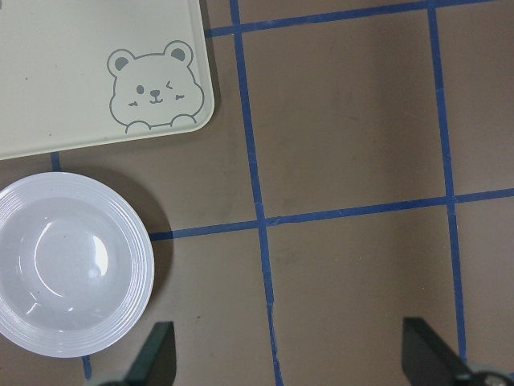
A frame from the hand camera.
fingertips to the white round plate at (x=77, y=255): 0.393 metres.
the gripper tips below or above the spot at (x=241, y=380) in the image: Above.
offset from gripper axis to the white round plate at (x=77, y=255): Left by 0.241 metres / down by 0.055 metres.
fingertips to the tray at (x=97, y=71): 0.415 metres.
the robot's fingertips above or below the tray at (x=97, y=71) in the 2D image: Below.
